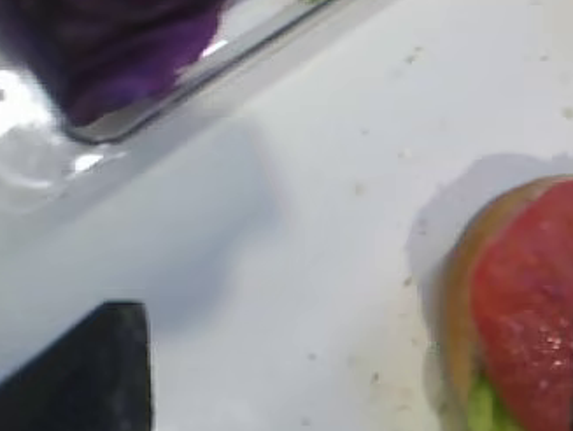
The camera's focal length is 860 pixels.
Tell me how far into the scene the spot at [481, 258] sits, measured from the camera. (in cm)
about 20.9 centimeters
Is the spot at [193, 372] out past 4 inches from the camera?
yes
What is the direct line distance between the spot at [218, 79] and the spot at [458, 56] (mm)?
about 71 millimeters
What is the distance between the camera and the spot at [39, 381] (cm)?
about 9.7 centimeters
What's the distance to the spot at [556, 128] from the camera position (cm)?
about 24.8 centimeters
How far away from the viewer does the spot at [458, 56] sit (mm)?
about 238 millimeters
